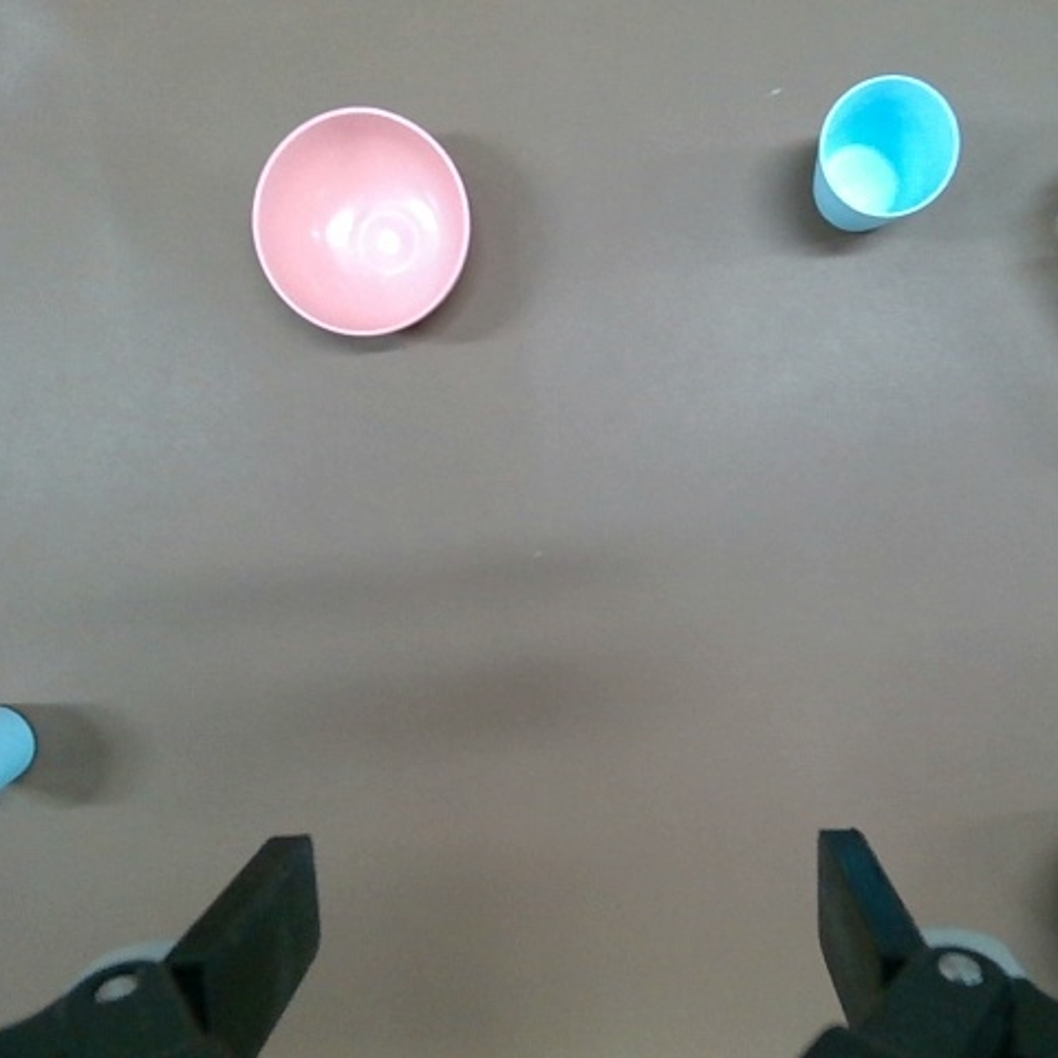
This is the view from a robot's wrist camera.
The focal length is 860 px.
> If you cut the picture in two and binned the half with the sky-blue cup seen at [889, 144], which half, left or right, did you bin?
right
> If the camera pans steadily, which direction, left or right, makes the sky-blue cup drop out of view soonest?
left
